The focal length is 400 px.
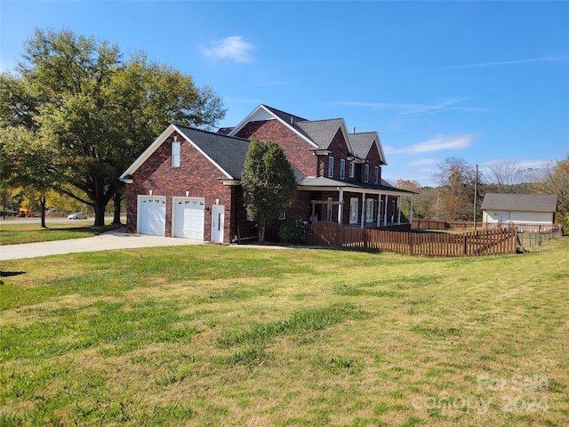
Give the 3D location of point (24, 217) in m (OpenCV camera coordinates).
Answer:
(-34.69, 0.53, 53.56)

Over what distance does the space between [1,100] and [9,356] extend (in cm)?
2855

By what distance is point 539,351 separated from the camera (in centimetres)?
499

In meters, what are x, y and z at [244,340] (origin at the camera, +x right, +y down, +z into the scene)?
(-0.55, 1.76, 5.58)

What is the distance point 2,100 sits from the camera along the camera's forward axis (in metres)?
27.2

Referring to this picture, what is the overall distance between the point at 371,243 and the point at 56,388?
1648cm

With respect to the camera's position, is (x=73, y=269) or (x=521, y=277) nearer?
(x=521, y=277)

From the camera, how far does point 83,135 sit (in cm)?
2636

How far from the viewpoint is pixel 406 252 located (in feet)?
59.9

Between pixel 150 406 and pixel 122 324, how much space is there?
2.85m

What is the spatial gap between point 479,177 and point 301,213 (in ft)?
167

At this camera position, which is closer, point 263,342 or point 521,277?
point 263,342

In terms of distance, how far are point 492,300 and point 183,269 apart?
332 inches

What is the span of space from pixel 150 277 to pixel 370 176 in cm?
2613

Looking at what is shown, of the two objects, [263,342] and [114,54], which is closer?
[263,342]

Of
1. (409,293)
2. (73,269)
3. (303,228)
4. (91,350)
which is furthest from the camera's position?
(303,228)

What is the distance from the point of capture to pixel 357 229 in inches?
771

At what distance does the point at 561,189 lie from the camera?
48.9 meters

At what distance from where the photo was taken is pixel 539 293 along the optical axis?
7.96 metres

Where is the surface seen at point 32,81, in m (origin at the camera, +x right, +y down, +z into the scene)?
(-17.76, -9.30, 28.30)

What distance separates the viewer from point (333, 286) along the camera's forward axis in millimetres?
9555

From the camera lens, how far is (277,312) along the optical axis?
700cm

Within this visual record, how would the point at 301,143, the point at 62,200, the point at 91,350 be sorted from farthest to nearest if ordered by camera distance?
the point at 62,200 > the point at 301,143 > the point at 91,350
